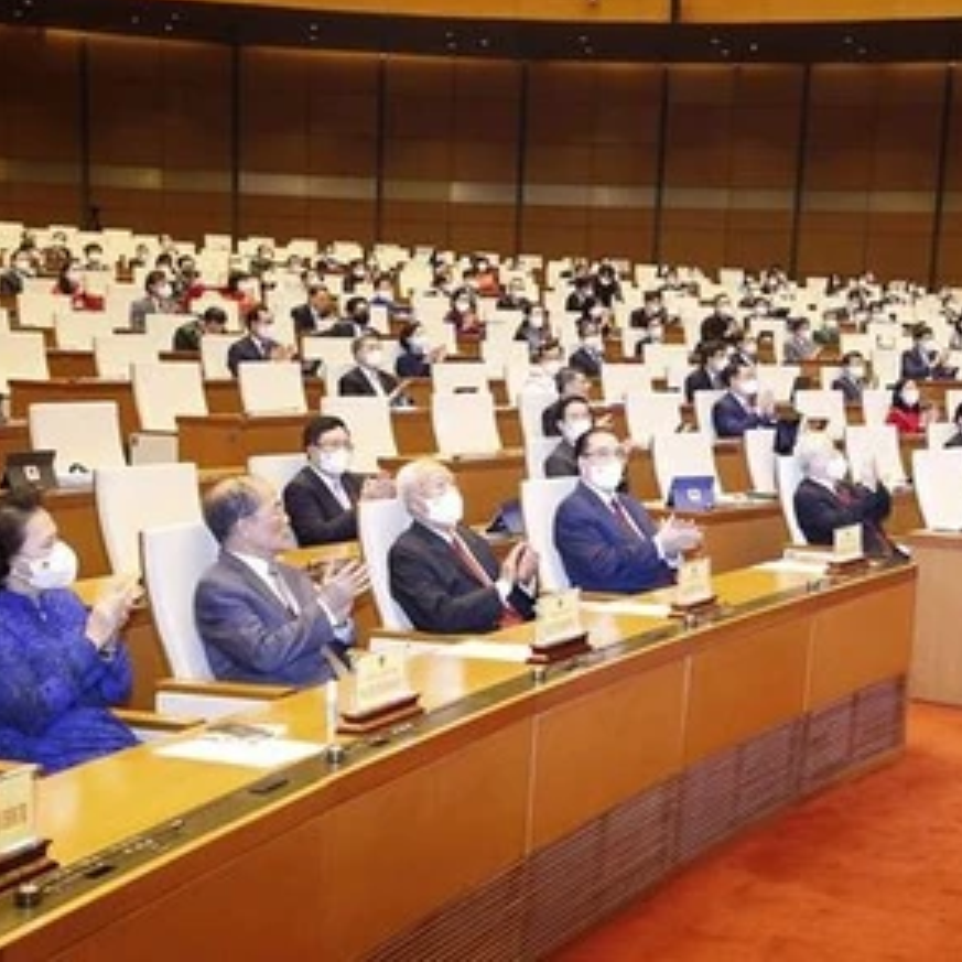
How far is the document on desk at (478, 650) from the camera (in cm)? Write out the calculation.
Endpoints: (425, 645), (529, 656)
Physical size ≈ 25.4 cm
Size in the image = √((529 − 425)² + (656 − 645)²) = 105 px
Focal length ≈ 1620 px
Depth = focal length × physical size ÷ size in the image = 1620 × 25.4 ÷ 105 = 391.9 cm
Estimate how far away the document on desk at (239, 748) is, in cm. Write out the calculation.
Endpoints: (160, 745), (319, 754)
Physical size ≈ 29.3 cm
Size in the image = √((319 − 160)² + (754 − 745)²) = 159 px
Depth = focal length × physical size ÷ size in the image = 1620 × 29.3 ÷ 159 = 298.5 cm
